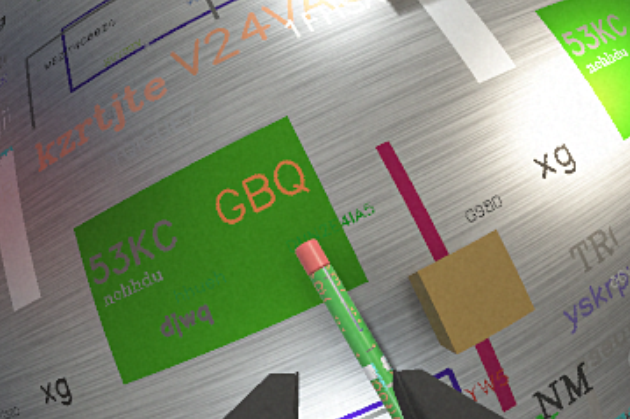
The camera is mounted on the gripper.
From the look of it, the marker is 0.17 m from the camera.
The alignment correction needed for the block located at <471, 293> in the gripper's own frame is 0.05 m right and 0.00 m up.
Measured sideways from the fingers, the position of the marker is 0.01 m right.
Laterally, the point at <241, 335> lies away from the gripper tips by 0.04 m left.
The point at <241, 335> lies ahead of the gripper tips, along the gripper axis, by 0.09 m.
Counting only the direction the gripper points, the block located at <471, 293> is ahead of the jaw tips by 0.05 m.
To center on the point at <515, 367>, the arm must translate right.
